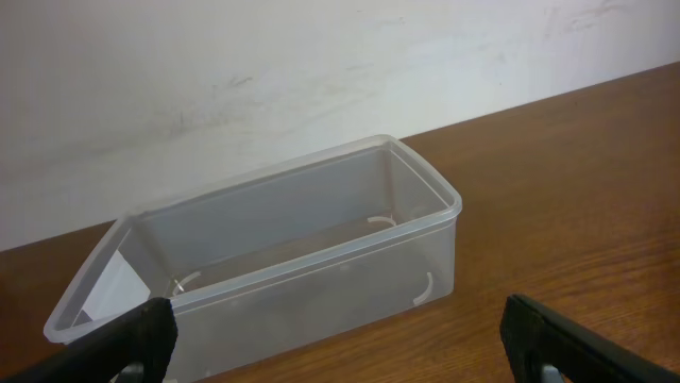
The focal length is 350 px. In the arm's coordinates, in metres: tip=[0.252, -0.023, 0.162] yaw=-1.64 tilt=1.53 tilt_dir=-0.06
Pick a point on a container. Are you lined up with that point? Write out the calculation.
Container: at (357, 246)
Spot straight below the gripper: below the picture
Gap right in the picture: about -0.005 m
Gap up in the picture: about 0.131 m
Picture right, in the arm's axes = (cos(yaw), sin(yaw)) = (cos(-1.64), sin(-1.64)) = (-0.069, -0.998)
Picture up, in the arm's axes = (-sin(yaw), cos(yaw)) = (0.998, -0.069)
Move = gap right * picture right + gap up * picture up = -0.005 * (-0.069, -0.998) + 0.131 * (0.998, -0.069) = (0.131, -0.004) m
New position = tip + move = (0.252, -0.023) + (0.131, -0.004) = (0.383, -0.027) m
Length of the move = sqrt(0.131^2 + (-0.004)^2) = 0.131 m
Lined up (within 0.02 m)? 0.131 >= 0.02, so no
